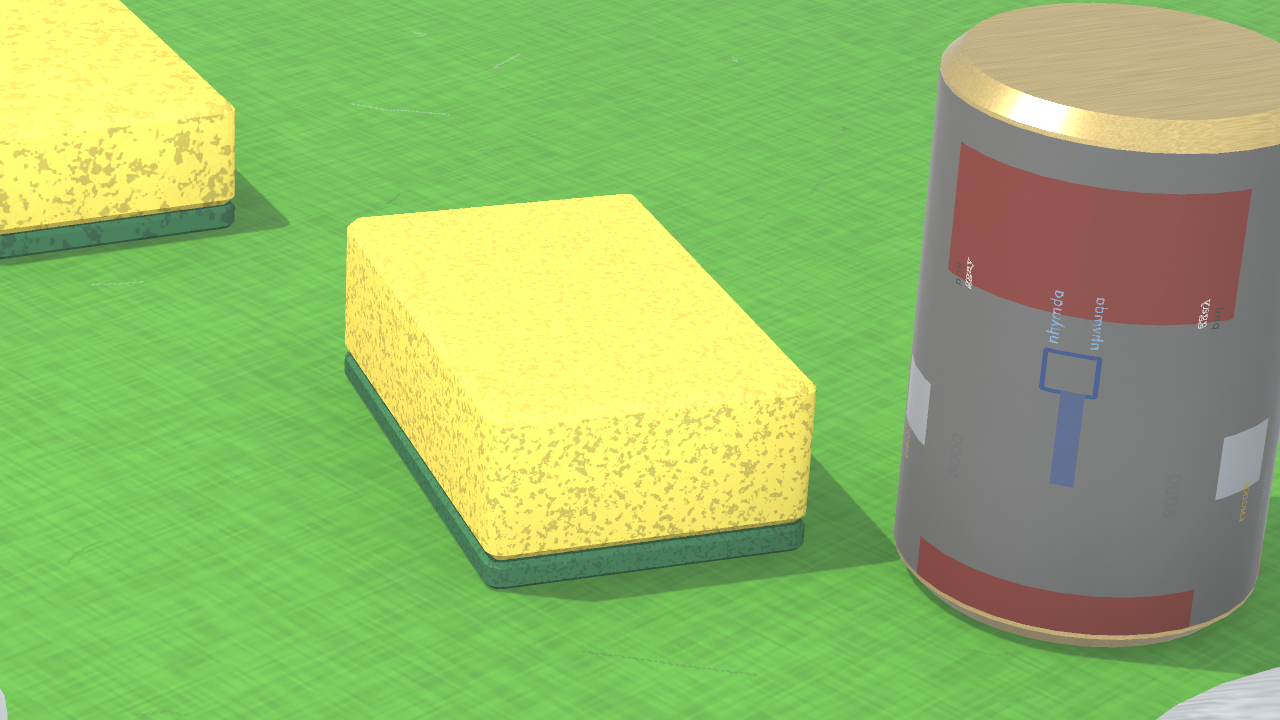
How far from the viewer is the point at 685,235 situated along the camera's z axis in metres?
0.81

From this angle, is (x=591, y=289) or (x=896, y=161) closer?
(x=591, y=289)

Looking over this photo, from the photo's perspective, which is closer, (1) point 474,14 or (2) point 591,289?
(2) point 591,289

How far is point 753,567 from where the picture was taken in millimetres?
655

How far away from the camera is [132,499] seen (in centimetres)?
66.7

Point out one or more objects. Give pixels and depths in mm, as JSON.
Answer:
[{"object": "sponge", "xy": [575, 390], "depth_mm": 637}]

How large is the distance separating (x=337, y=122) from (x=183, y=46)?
7.3 cm

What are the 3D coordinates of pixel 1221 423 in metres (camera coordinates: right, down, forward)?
(0.110, 0.012, 0.613)

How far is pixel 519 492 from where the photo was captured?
63.1 cm

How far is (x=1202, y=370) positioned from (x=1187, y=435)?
0.044 ft

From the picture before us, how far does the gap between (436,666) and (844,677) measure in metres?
0.08

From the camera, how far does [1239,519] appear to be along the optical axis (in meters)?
0.63

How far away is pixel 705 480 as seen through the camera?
0.65 metres

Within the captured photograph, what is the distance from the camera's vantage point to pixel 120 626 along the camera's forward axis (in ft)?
2.03

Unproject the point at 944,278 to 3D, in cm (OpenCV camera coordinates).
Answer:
(5.8, -1.6, 62.0)

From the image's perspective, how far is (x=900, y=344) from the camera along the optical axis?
29.85 inches
